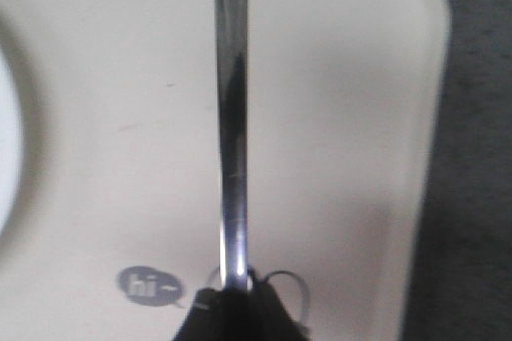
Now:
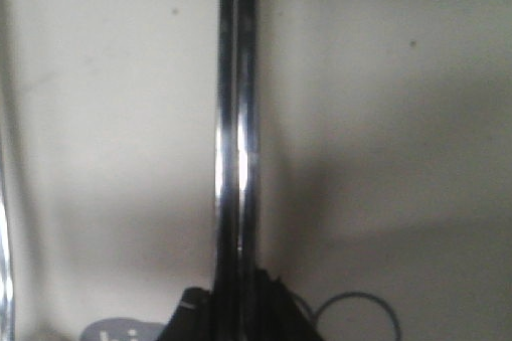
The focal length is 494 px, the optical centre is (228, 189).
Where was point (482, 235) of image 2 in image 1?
[354, 248]
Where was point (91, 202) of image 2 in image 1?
[148, 194]
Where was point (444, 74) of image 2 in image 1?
[342, 162]
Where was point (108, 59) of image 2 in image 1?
[178, 121]
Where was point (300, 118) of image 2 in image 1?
[271, 169]
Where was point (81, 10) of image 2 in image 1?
[171, 95]
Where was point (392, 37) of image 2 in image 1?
[321, 139]
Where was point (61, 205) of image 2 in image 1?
[130, 193]
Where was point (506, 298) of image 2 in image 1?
[363, 285]
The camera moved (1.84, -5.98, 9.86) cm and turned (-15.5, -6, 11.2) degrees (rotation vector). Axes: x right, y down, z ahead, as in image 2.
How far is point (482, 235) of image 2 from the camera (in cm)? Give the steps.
Same point in image 1: (354, 248)
Lens distortion: small
With the camera's turn undone = (354, 248) rotated by (15.5, 6, -11.2) degrees = (409, 82)
Disparity in y = 82 − 235 = -153 px
Pixels from centre = 82 − 189 = -107 px
Depth = (focal length × move down − pixels from centre × move ahead) / disparity = (494 × (-5.98) − (-107) × 9.86) / (-153) = (-2954.12 − (-1055.02)) / (-153) = -1899.1 / (-153) = 12.4 cm
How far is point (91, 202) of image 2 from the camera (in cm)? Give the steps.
Same point in image 1: (148, 194)
Lens distortion: small
With the camera's turn undone = (148, 194) rotated by (15.5, 6, -11.2) degrees = (188, 70)
Disparity in y = 70 − 202 = -132 px
Pixels from centre = 70 − 189 = -119 px
Depth = (focal length × move down − pixels from centre × move ahead) / disparity = (494 × (-5.98) − (-119) × 9.86) / (-132) = (-2954.12 − (-1173.34)) / (-132) = -1780.78 / (-132) = 13.5 cm
